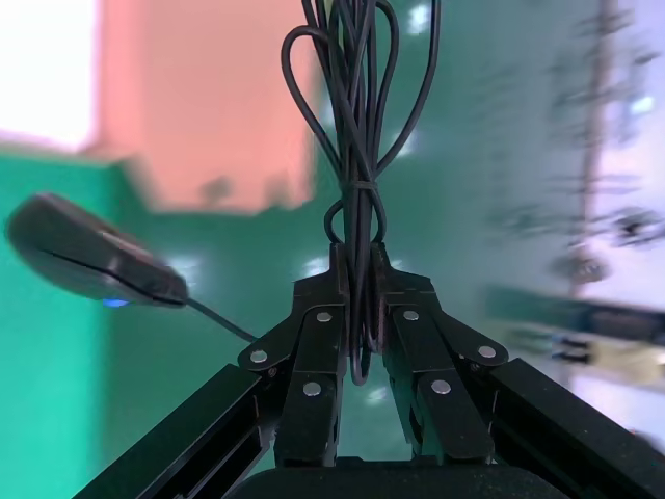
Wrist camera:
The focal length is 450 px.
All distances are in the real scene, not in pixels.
### Find the distance between the spot at (231, 395) and the spot at (264, 391).
0.9 cm

### Give the 3D distance separating the spot at (365, 269) and the spot at (189, 438).
1) 3.7 cm
2) 7.6 cm
2

### The spot at (189, 438) is how far from the camera?
1) 29.7 cm
2) 7.8 cm
3) 15.3 cm
2

### Any idea how far the spot at (562, 478) is from the spot at (453, 400)?
1) 2.4 cm
2) 1.2 cm
1

### What's the depth of the spot at (365, 269) in this frame?
1) 14.0 cm
2) 7.6 cm
1

### quick q: the spot at (264, 391) under 23 cm from the cam?
1) Yes
2) No
1

### depth of the spot at (274, 363)
1) 15.8 cm
2) 9.9 cm
2

### What distance separates the spot at (453, 400) from the camera?
1) 8.5 cm
2) 4.2 cm
3) 1.1 cm
4) 2.1 cm
1

